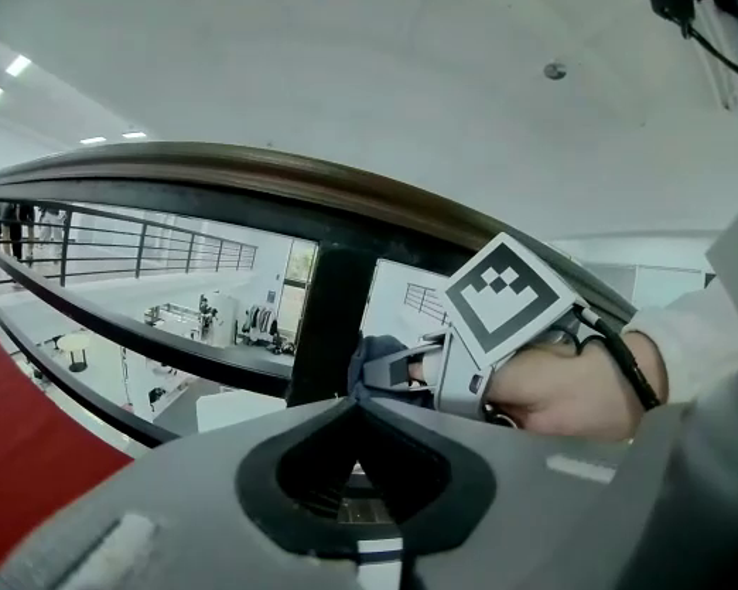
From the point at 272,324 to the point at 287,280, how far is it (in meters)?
1.728

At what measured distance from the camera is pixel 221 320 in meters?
6.587

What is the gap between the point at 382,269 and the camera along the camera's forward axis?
808.1 cm

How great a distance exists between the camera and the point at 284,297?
767.3cm

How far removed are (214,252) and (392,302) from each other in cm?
620.1

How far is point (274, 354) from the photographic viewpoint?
716.6 cm

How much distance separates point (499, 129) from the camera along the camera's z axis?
2.519 metres

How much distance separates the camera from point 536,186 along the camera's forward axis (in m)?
2.878

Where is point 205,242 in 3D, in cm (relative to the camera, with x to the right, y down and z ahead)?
(-374.8, -122.4, 409.3)

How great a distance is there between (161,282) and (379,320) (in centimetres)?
693.0

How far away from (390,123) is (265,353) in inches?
297.72

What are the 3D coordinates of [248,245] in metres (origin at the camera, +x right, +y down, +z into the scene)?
(-4.003, -1.665, 6.399)

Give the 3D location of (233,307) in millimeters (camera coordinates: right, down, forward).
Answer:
(-4982, 471, 7048)

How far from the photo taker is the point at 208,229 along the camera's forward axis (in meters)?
4.181

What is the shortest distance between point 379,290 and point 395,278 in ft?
2.537

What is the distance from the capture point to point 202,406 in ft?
5.297

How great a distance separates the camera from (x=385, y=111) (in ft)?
9.047
